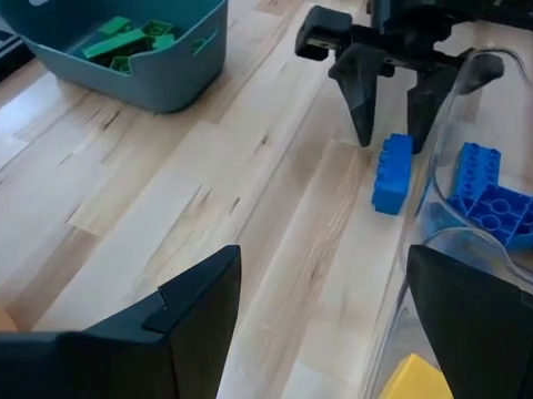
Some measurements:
**To widen the gap between the small blue plastic brick @ x=391, y=186 and the small green block @ x=117, y=26, which way in the picture should the small blue plastic brick @ x=391, y=186 be slid, left or right?**
Right.

**If you're looking at the small green block @ x=117, y=26 in the image and want to look at the small blue plastic brick @ x=391, y=186 next, which way do you shift your gaze, right or left?**
Right.

**If pixels are streamed from the bottom row upward, does the small blue plastic brick @ x=391, y=186 arrive after the small green block @ x=117, y=26?**
No.

